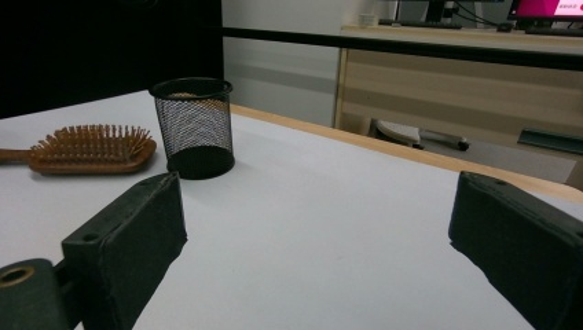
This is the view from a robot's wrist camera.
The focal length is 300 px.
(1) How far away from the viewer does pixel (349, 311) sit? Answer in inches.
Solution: 7.8 inches
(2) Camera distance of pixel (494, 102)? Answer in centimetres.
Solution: 120.1 centimetres
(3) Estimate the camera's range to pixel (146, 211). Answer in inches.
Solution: 2.8 inches
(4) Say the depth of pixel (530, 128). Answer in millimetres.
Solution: 1171 millimetres
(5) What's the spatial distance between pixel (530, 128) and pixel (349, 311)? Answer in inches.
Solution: 53.2 inches
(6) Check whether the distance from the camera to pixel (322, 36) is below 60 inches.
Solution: yes
